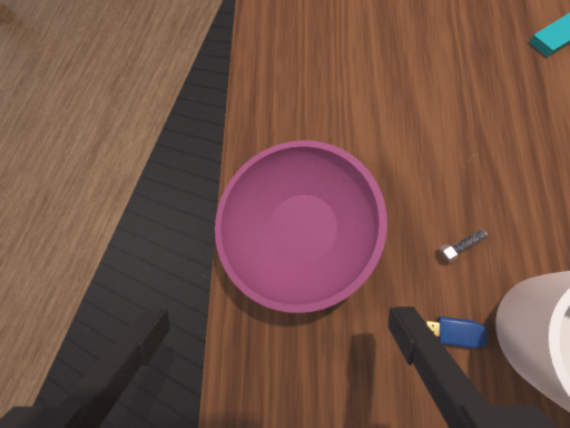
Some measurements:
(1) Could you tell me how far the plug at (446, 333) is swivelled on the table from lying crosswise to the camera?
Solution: ~6 degrees
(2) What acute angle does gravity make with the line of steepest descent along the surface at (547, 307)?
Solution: ~0 degrees
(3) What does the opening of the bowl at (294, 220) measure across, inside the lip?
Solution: ~4.1 inches
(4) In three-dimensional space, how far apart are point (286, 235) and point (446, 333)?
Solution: ~4.6 inches
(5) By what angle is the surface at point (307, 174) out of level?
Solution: ~38 degrees
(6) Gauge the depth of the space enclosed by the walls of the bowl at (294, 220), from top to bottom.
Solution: ~1.0 inches
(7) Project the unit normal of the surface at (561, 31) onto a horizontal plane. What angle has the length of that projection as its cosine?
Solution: ~90 degrees
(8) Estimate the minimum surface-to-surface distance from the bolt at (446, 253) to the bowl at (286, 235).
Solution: ~1.6 inches
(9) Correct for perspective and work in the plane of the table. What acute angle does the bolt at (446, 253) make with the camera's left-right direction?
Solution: ~29 degrees
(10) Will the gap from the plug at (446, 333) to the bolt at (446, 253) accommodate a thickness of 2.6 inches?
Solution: no
